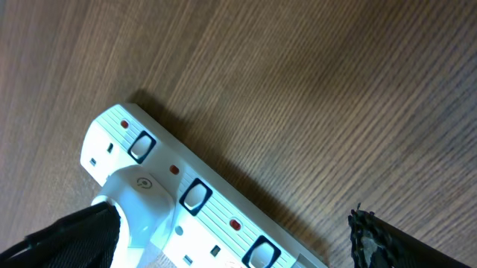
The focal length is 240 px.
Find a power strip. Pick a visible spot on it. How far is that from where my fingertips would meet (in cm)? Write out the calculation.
Where the fingertips would meet: at (235, 222), depth ≈ 9.5 cm
Power strip: at (226, 235), depth ≈ 15.0 cm
Forward = object depth − fingertip depth = 15.0 − 9.5 = 5.5 cm
Right of the fingertips ≈ -0.6 cm
Down from the fingertips ≈ 2.9 cm
Distance = √(forward² + right² + down²) = √(5.5² + (-0.6)² + 2.9²) = 6.2 cm
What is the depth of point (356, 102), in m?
0.133
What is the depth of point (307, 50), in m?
0.141
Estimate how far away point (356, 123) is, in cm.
13.4
